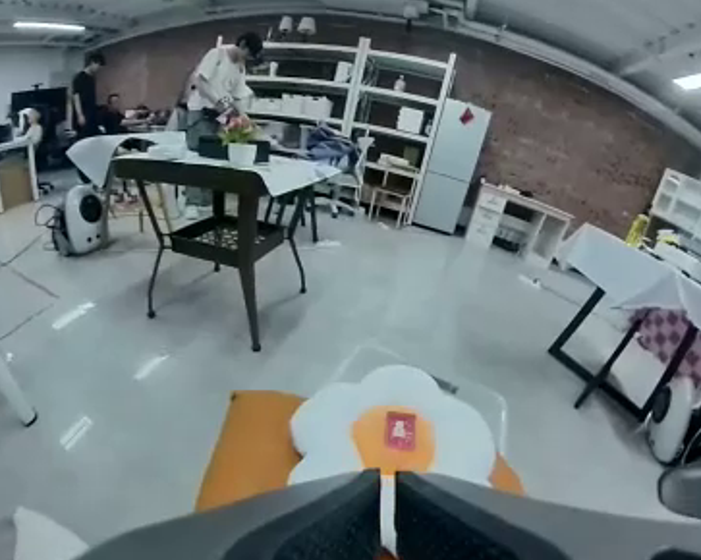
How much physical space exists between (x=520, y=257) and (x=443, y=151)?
1.705 metres

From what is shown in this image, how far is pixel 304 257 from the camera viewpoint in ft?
6.830

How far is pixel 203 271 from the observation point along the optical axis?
1664mm

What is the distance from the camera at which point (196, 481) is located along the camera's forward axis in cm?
62.4

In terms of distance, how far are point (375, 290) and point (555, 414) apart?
120.6cm

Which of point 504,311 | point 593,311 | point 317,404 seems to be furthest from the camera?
point 593,311

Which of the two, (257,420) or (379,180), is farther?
(379,180)

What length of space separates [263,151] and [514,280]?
2.470 m

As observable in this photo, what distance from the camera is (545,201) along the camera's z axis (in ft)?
11.662

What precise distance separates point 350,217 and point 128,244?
2.209 metres

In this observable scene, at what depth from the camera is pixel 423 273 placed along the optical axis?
7.340ft

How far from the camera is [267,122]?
11.774 ft

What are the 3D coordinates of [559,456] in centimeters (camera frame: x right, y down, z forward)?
(79.5, 65.9, 81.6)

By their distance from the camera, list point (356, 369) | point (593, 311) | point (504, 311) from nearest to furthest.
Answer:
point (356, 369) < point (504, 311) < point (593, 311)

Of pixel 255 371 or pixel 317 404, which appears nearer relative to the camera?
pixel 317 404

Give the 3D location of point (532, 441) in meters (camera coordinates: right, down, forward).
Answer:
(0.696, 0.608, 0.881)

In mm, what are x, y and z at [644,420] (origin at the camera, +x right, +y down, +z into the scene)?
(1593, 706, 1003)

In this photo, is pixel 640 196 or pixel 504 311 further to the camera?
pixel 640 196

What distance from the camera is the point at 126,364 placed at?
0.942 m

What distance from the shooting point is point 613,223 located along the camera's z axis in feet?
10.829

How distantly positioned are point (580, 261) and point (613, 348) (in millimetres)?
1223

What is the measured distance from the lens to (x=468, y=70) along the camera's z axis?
327.4 cm

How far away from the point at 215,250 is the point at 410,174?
2.853 meters
